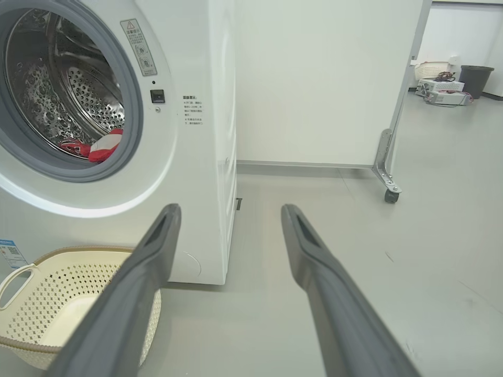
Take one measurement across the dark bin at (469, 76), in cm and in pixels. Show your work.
True size ≈ 28.4 cm
Endpoints: (461, 72), (485, 84)
Size in pixels = sqrt((485 - 461)^2 + (84 - 72)^2) = 27 px
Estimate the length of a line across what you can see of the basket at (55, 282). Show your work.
True size ≈ 23.0 cm
Endpoints: (8, 348), (82, 246)
Size in pixels = sqrt((82 - 8)^2 + (348 - 246)^2) = 126 px
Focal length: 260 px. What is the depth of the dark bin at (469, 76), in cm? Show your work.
Depth = focal length * true size / size in pixels = 260 * 28.4 / 27 = 273.5 cm
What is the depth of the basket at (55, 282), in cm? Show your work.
Depth = focal length * true size / size in pixels = 260 * 23.0 / 126 = 47.5 cm
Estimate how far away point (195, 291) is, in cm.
65.0
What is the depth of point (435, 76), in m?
2.883
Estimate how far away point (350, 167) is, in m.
1.075
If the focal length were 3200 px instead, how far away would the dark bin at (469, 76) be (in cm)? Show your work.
Depth = focal length * true size / size in pixels = 3200 * 28.4 / 27 = 3365.9 cm
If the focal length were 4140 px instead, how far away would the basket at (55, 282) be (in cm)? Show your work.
Depth = focal length * true size / size in pixels = 4140 * 23.0 / 126 = 755.7 cm
